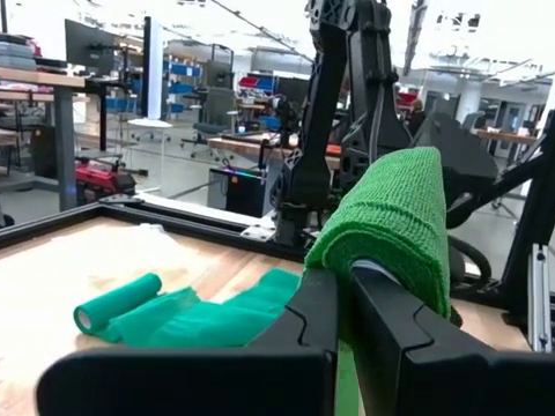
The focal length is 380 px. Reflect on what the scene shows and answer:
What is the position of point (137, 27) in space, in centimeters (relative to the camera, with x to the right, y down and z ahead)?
(-175.6, -227.5, 483.8)

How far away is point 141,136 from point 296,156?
508.0 centimetres

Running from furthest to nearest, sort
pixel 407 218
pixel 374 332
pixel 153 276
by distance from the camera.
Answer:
1. pixel 153 276
2. pixel 407 218
3. pixel 374 332

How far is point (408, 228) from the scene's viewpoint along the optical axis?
9.6 centimetres

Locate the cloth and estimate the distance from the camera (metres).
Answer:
(389, 220), 0.097 metres

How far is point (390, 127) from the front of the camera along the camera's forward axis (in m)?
0.393

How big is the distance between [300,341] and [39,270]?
55.5 centimetres

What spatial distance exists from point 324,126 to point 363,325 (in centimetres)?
50.7

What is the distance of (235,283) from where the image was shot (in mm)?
545

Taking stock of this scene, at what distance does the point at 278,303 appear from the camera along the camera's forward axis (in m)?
0.494

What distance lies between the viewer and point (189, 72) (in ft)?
16.558

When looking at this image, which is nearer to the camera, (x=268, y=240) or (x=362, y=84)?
(x=362, y=84)

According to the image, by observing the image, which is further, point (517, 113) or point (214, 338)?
point (517, 113)

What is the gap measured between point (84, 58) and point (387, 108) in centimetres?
431.4

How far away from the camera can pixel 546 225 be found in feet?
1.650

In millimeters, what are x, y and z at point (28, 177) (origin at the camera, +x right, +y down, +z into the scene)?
(-1540, -189, 2426)

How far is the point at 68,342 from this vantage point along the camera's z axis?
1.262ft

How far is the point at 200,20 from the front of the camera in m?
4.992
